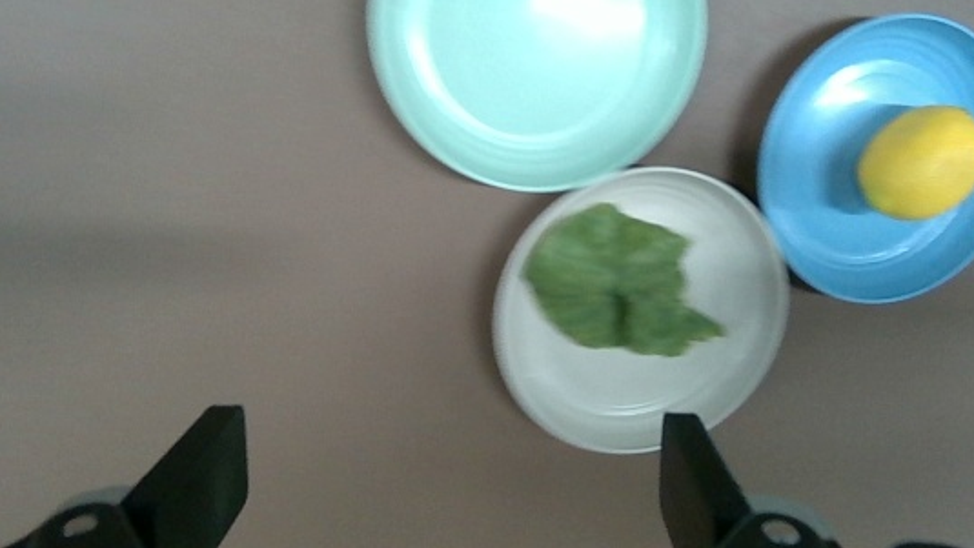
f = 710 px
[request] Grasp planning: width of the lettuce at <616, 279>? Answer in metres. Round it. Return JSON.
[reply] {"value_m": 0.10}
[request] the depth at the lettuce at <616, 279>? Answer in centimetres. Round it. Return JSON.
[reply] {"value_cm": 45}
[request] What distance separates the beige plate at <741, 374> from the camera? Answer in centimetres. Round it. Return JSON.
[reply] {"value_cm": 49}
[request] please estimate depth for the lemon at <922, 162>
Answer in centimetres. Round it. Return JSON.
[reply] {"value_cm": 43}
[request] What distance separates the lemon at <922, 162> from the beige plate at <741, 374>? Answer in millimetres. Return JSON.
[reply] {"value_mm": 181}
